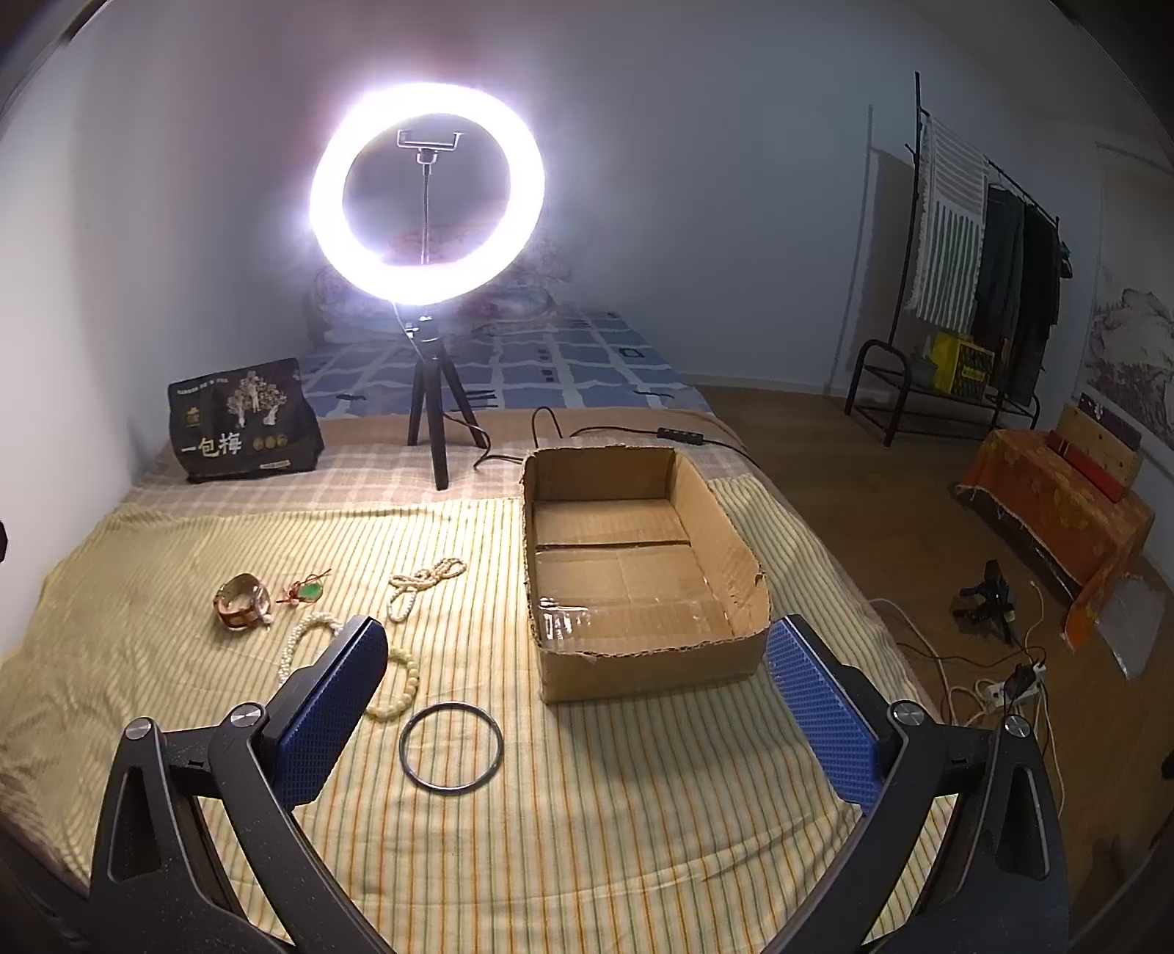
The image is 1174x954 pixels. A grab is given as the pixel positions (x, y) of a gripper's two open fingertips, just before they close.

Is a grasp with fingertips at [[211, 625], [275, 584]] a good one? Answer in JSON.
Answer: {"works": true}

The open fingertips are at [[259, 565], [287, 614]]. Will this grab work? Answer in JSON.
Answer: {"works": false, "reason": "slips"}

